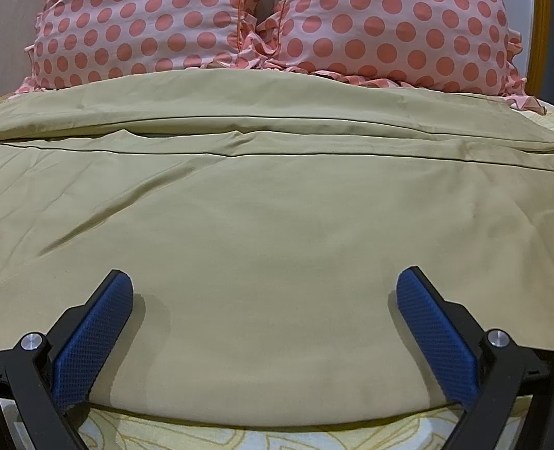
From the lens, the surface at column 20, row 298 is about 10.1 cm away.
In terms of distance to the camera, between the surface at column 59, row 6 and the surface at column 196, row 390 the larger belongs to the surface at column 59, row 6.
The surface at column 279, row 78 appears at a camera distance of 27.1 cm.
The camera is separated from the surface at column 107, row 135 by 22.8 cm.
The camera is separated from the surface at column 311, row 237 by 14.1 cm.
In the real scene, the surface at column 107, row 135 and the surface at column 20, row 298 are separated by 16.9 cm, point to point.
